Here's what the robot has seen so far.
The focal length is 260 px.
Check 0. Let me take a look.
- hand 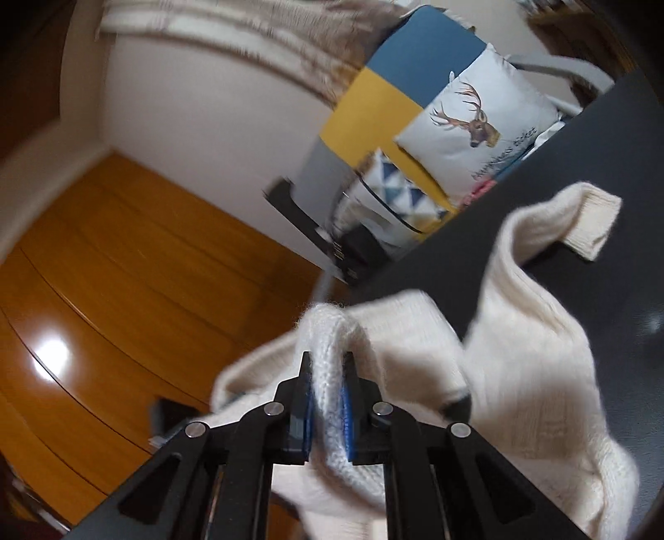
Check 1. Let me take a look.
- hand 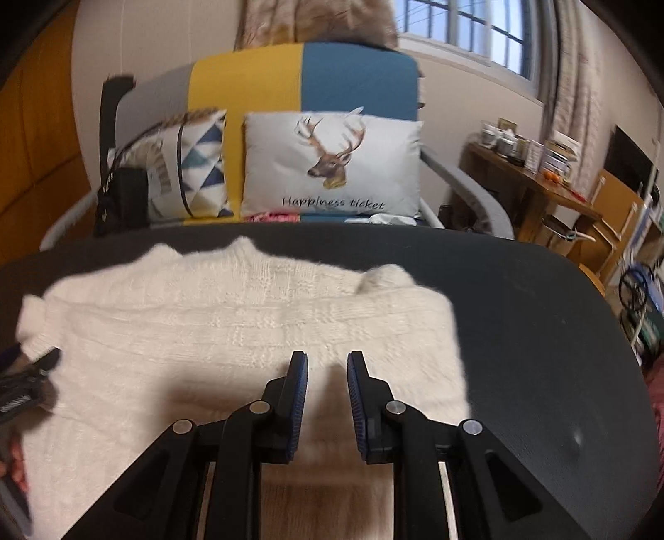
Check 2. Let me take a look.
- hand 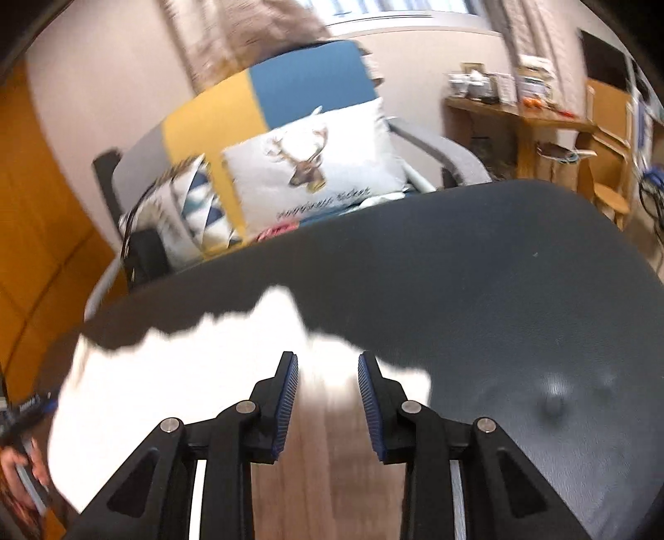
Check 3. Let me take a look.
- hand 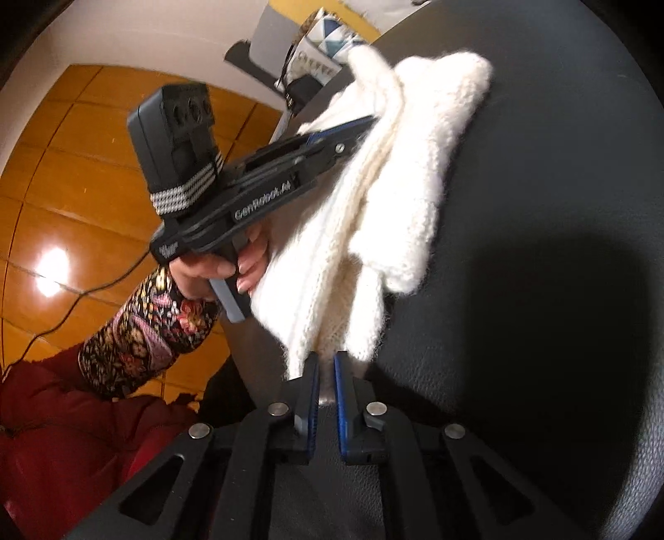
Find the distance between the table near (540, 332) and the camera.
approximately 59 millimeters
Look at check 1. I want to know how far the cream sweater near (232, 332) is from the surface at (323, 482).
approximately 117 millimeters
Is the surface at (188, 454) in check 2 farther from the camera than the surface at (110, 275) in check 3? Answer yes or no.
no
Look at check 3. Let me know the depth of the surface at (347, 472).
approximately 110 millimeters
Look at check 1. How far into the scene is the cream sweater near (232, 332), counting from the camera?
approximately 173 millimeters
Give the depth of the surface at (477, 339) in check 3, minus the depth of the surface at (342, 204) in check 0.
-938 millimeters
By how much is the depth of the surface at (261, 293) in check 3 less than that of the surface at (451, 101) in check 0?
350 millimeters
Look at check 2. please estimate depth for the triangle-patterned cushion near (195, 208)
approximately 715 millimeters
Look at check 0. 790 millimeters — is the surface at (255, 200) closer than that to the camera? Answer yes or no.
no
